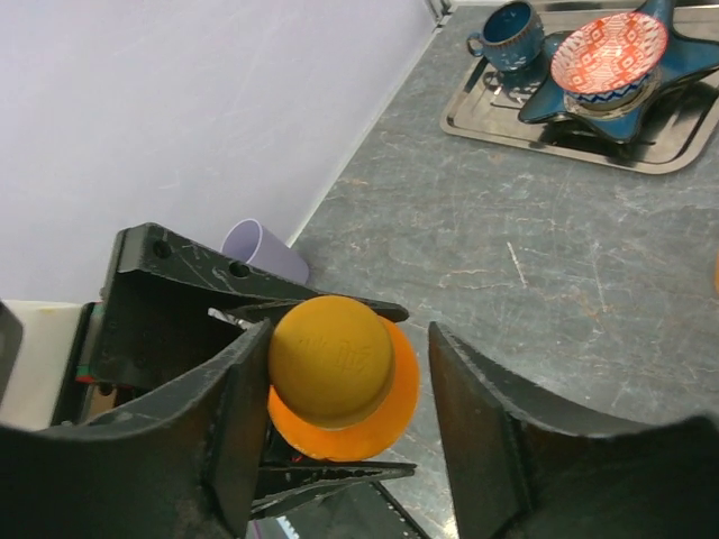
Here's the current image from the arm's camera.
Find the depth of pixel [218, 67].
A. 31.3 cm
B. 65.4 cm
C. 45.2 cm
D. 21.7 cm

B

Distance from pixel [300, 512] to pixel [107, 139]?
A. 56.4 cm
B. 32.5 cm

A

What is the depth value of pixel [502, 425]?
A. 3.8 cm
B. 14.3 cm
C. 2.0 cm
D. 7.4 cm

D

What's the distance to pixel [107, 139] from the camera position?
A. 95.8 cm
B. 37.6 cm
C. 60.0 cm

C

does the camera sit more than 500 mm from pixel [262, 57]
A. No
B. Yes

B

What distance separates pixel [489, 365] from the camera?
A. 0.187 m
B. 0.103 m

B

